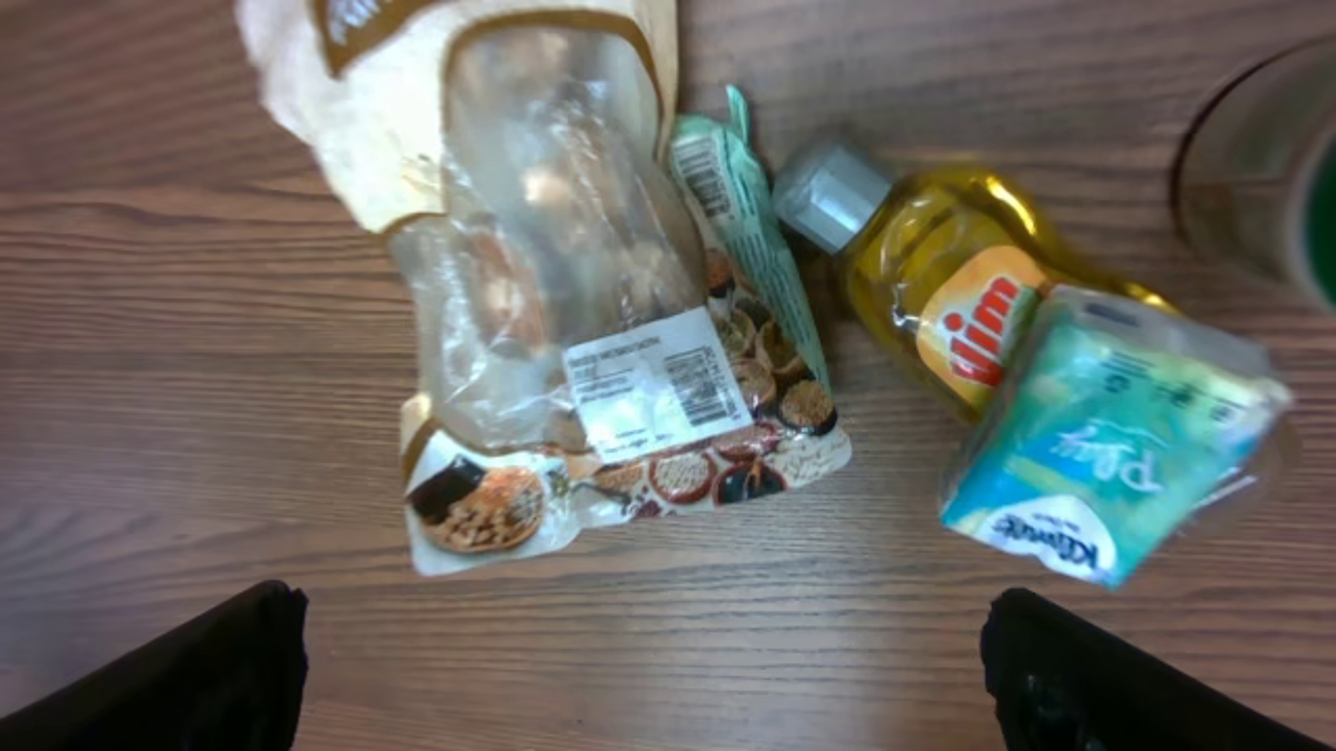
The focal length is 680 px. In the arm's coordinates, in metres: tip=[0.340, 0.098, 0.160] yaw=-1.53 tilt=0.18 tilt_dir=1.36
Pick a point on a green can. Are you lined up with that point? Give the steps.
Green can: pixel (1274, 170)
Where the gripper would land: (728, 361)
Offset right in the picture ≈ 0.126 m
Offset up in the picture ≈ 0.053 m
Picture right, in the arm's axes = (cos(yaw), sin(yaw)) = (cos(-1.53), sin(-1.53)) = (0.041, -0.999)
Picture up, in the arm's axes = (-sin(yaw), cos(yaw)) = (0.999, 0.041)
Move = offset right × picture right + offset up × picture up = 0.126 × (0.041, -0.999) + 0.053 × (0.999, 0.041) = (0.058, -0.124) m
Target = tip + move = (0.340, 0.098) + (0.058, -0.124) = (0.398, -0.026) m
Distance to move = √(0.058² + (-0.124)²) = 0.137 m
Lined up (within 0.02 m)? 0.137 ≥ 0.02, so no
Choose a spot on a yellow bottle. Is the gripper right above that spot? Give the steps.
Yellow bottle: pixel (944, 291)
Where the gripper would land: (728, 361)
Offset right in the picture ≈ 0.058 m
Offset up in the picture ≈ 0.019 m
Picture right, in the arm's axes = (cos(yaw), sin(yaw)) = (cos(-1.53), sin(-1.53)) = (0.041, -0.999)
Picture up, in the arm's axes = (-sin(yaw), cos(yaw)) = (0.999, 0.041)
Move = offset right × picture right + offset up × picture up = 0.058 × (0.041, -0.999) + 0.019 × (0.999, 0.041) = (0.021, -0.057) m
Target = tip + move = (0.340, 0.098) + (0.021, -0.057) = (0.361, 0.041) m
Distance to move = √(0.021² + (-0.057)²) = 0.061 m
Lined up (within 0.02 m)? 0.061 ≥ 0.02, so no
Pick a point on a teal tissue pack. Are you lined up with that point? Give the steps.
Teal tissue pack: pixel (1096, 451)
Where the gripper would land: (728, 361)
Offset right in the picture ≈ 0.095 m
Offset up in the picture ≈ -0.015 m
Picture right, in the arm's axes = (cos(yaw), sin(yaw)) = (cos(-1.53), sin(-1.53)) = (0.041, -0.999)
Picture up, in the arm's axes = (-sin(yaw), cos(yaw)) = (0.999, 0.041)
Move = offset right × picture right + offset up × picture up = 0.095 × (0.041, -0.999) + (-0.015) × (0.999, 0.041) = (-0.011, -0.096) m
Target = tip + move = (0.340, 0.098) + (-0.011, -0.096) = (0.329, 0.002) m
Distance to move = √((-0.011)² + (-0.096)²) = 0.097 m
Lined up (within 0.02 m)? 0.097 ≥ 0.02, so no
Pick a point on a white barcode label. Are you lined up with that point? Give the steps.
White barcode label: pixel (652, 391)
Where the gripper would land: (728, 361)
Offset right in the picture ≈ -0.021 m
Offset up in the picture ≈ -0.011 m
Picture right, in the arm's axes = (cos(yaw), sin(yaw)) = (cos(-1.53), sin(-1.53)) = (0.041, -0.999)
Picture up, in the arm's axes = (-sin(yaw), cos(yaw)) = (0.999, 0.041)
Move = offset right × picture right + offset up × picture up = -0.021 × (0.041, -0.999) + (-0.011) × (0.999, 0.041) = (-0.012, 0.021) m
Target = tip + move = (0.340, 0.098) + (-0.012, 0.021) = (0.328, 0.119) m
Distance to move = √((-0.012)² + 0.021²) = 0.024 m
Lined up (within 0.02 m)? 0.024 ≥ 0.02, so no
